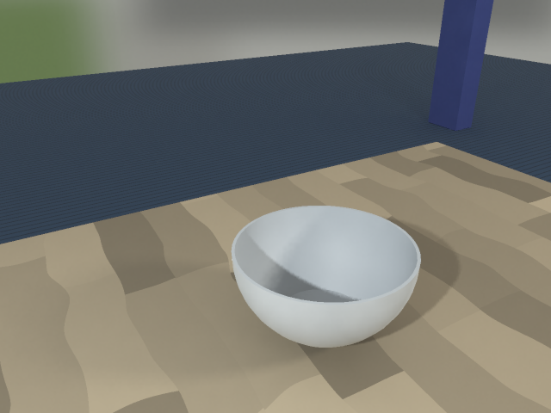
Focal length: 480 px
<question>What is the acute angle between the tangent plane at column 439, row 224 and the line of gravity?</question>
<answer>~90 degrees.</answer>
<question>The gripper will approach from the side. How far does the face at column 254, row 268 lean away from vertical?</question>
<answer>~27 degrees.</answer>
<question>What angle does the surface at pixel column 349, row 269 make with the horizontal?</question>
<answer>~50 degrees.</answer>
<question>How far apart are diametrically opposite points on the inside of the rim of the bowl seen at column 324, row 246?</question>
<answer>~118 mm.</answer>
